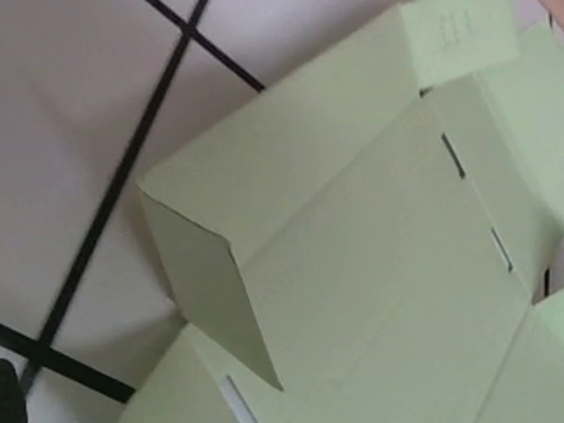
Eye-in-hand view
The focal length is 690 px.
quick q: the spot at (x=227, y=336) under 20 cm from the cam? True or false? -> True.
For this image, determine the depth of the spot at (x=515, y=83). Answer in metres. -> 0.313 m.
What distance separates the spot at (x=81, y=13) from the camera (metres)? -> 0.177 m.
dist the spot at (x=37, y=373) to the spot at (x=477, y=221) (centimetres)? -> 19.0 cm.
